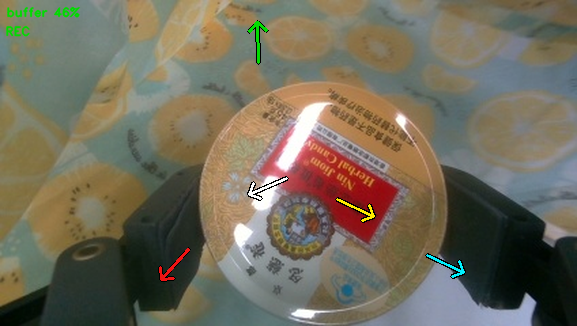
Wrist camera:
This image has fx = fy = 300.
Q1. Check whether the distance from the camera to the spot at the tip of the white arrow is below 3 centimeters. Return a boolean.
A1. False

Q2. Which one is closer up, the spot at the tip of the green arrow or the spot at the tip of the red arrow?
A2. The spot at the tip of the red arrow.

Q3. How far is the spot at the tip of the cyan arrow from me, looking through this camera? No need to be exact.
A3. Approximately 8 centimeters.

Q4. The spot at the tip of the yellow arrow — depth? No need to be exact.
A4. Approximately 7 centimeters.

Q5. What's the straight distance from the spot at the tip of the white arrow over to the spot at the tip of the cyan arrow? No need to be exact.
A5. Approximately 6 centimeters.

